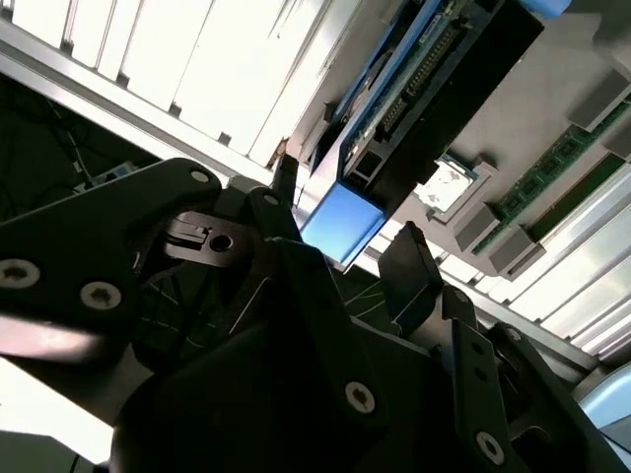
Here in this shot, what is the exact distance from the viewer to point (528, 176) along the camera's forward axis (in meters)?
0.272

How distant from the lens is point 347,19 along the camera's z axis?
24.2 cm

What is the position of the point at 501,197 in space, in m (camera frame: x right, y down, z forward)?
(0.139, -0.027, 0.288)

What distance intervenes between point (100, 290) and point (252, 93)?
233 millimetres

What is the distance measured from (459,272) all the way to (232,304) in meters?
0.276

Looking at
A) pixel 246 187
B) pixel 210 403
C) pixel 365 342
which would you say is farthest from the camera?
pixel 246 187

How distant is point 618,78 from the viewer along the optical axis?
232 millimetres

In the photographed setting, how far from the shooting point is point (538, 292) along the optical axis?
1.112ft

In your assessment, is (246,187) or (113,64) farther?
(113,64)

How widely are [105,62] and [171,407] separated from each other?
0.917 feet

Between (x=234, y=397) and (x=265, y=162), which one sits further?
(x=265, y=162)

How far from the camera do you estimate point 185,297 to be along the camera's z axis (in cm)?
134.0

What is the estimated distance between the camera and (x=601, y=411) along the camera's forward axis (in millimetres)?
361

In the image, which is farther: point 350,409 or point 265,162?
point 265,162

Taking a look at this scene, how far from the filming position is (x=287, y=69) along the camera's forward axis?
0.260 meters

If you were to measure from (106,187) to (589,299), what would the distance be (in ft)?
1.279

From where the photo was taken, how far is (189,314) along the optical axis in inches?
47.55

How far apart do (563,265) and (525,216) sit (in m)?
0.068

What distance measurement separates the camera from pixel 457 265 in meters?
0.330

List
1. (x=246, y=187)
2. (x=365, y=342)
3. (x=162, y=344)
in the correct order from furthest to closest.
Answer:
(x=162, y=344) > (x=246, y=187) > (x=365, y=342)

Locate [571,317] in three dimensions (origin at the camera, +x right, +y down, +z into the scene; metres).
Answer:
(0.234, 0.076, 0.351)

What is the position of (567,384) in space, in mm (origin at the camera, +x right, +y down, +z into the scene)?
(258, 153, 393)

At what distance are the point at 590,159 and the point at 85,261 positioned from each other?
1.029 ft
